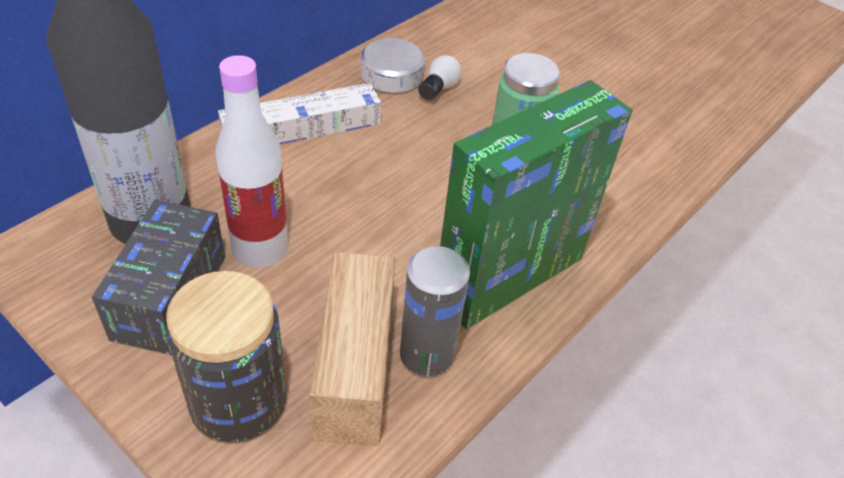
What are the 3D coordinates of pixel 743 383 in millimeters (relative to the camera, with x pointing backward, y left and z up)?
(-1604, -671, -302)

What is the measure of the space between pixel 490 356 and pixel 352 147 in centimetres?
33.3

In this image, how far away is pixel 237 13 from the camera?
1350mm

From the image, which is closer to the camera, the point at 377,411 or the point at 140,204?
the point at 377,411

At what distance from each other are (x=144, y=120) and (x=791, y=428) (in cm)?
138.6

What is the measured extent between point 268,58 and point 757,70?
2.827 feet

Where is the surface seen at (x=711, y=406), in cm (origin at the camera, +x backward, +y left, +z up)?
(-156.1, -58.6, -34.0)

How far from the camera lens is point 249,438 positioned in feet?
2.193

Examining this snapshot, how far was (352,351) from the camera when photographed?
2.140 feet

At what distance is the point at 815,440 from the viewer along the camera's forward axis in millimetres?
1526

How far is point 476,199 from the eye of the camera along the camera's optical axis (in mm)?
654

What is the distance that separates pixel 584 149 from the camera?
68.4cm

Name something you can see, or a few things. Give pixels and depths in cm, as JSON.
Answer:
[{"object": "can", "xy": [392, 65], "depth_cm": 100.6}, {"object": "bulb", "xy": [440, 77], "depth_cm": 100.1}]

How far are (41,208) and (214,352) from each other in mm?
846

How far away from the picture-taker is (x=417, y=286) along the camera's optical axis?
0.637 metres

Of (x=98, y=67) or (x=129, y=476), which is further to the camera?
(x=129, y=476)

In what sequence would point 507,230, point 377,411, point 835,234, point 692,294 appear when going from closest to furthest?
1. point 377,411
2. point 507,230
3. point 692,294
4. point 835,234

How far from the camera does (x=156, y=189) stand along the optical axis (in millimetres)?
765
